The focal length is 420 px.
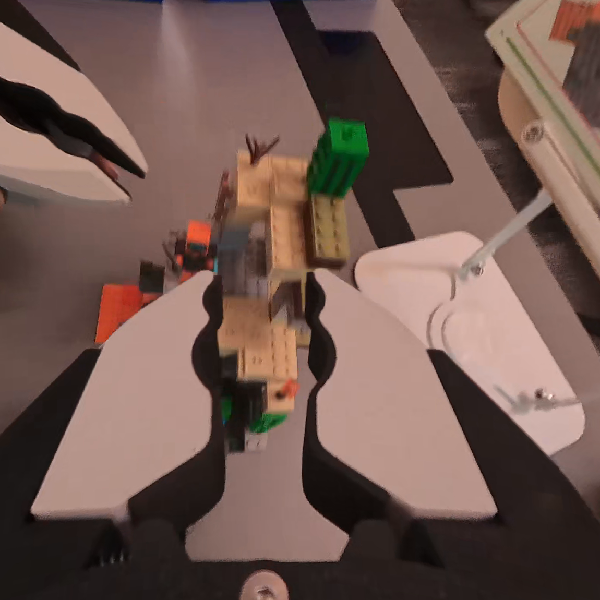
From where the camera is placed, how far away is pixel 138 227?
1.181 ft

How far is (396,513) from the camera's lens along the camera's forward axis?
6.5cm

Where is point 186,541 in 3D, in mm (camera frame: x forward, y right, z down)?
(274, -79, 163)

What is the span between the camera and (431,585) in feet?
0.170

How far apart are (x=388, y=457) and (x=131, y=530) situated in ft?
0.139

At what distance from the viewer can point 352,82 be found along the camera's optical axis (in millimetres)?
530

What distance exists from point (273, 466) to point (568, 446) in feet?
0.908

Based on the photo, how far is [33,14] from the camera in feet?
1.388

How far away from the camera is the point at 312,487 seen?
7.5 cm

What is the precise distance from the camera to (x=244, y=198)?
0.200m

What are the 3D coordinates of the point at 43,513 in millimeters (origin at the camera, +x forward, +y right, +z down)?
(58, -38, 32)

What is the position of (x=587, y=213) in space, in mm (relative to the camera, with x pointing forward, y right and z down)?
(263, 164, -49)

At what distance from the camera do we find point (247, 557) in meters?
0.283

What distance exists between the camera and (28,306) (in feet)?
0.994

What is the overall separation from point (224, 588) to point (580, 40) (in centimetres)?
34.4
